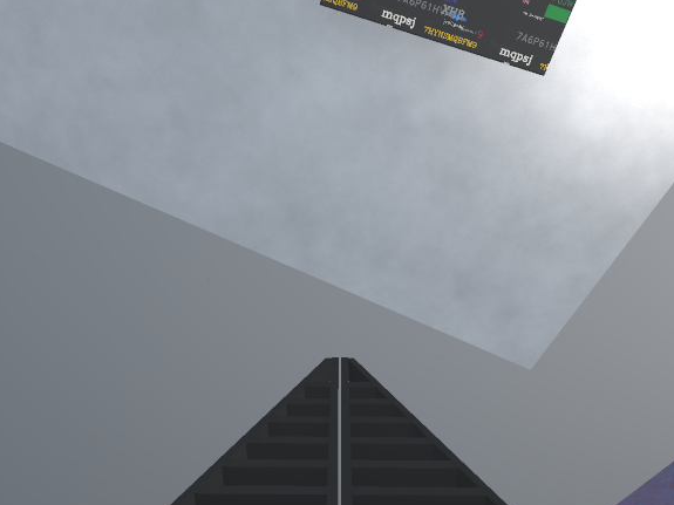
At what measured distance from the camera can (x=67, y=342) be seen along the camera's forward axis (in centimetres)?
47.3

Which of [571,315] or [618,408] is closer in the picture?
[571,315]

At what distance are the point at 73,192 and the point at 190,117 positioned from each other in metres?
0.107

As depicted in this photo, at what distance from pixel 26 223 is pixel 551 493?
1.718 feet

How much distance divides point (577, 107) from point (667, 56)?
0.209 feet

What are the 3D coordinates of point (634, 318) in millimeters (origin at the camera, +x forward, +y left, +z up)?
(468, -244, -54)

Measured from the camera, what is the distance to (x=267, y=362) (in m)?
0.483

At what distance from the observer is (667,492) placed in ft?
5.503

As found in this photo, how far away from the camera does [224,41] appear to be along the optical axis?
14.86 inches

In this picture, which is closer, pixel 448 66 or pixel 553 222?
pixel 448 66

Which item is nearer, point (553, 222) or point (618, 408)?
point (553, 222)

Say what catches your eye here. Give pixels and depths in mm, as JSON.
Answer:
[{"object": "box", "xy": [467, 12], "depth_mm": 282}]

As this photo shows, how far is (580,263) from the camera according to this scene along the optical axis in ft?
1.465

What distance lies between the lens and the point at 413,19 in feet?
0.928

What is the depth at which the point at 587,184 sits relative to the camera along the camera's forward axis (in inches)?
16.55

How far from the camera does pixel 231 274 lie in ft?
1.471

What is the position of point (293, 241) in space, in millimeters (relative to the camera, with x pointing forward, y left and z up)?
(437, 33, 8)

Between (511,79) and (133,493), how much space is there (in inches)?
19.53
